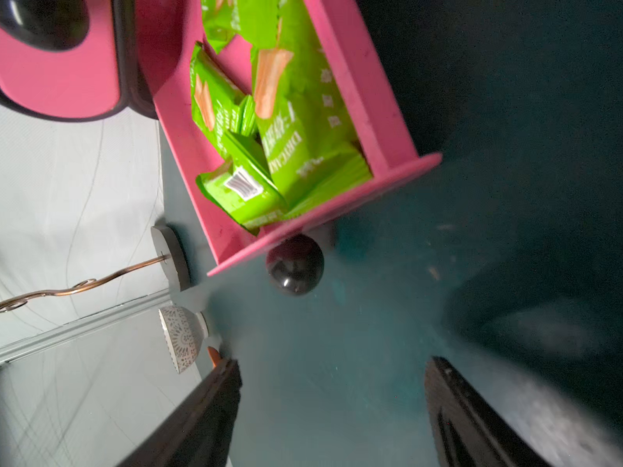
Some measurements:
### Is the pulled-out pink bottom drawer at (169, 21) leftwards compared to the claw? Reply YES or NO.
YES

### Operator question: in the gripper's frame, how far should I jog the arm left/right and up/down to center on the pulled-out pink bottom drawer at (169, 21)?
left: 10.8 cm, up: 12.5 cm

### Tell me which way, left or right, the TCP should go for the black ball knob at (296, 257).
left

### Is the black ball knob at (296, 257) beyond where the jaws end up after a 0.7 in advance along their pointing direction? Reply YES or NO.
YES

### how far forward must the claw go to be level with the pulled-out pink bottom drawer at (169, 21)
15.3 cm

